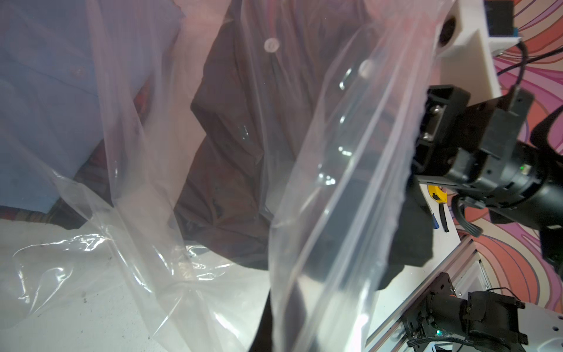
Q: Is the distance from the camera to the surface at column 476, row 268 smaller than the distance from the camera to the surface at column 428, row 321?
A: no
Q: Give me the depth of the surface at column 422, row 284. (Unit: millimeters)
A: 454 mm
Q: Please report the distance between the lens and the surface at column 62, row 299. (Unit: millimeters)
A: 191 mm
Q: Report the depth value at the surface at column 492, row 69. (Unit: millimeters)
A: 132 mm
Q: Estimate the camera's range to the surface at column 56, row 295. (Unit: millimeters)
A: 189 mm
Q: How far away from the viewer does the surface at column 435, row 326 sit (millimeters)?
A: 406 mm
Q: If you stretched a string from the surface at column 428, row 321 straight to the surface at column 56, row 295, how long would it be (millimeters)?
A: 596 mm
